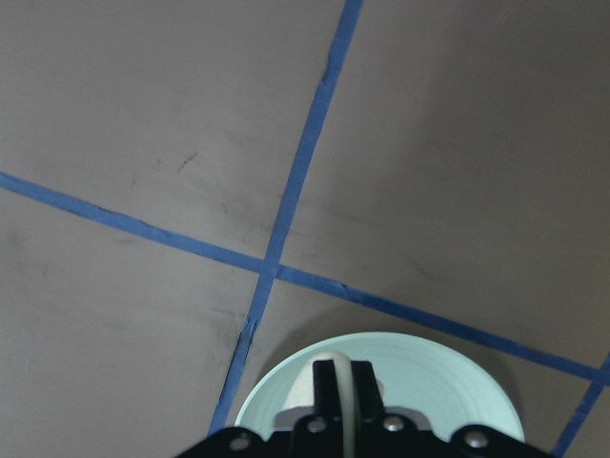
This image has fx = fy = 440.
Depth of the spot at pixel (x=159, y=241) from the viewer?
about 29.0 cm
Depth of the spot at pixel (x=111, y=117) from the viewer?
about 27.1 cm
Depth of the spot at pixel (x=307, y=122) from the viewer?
about 26.5 cm
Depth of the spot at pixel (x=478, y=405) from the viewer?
about 30.1 cm
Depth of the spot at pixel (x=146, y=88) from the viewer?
about 26.5 cm
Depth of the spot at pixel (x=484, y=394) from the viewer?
about 29.0 cm
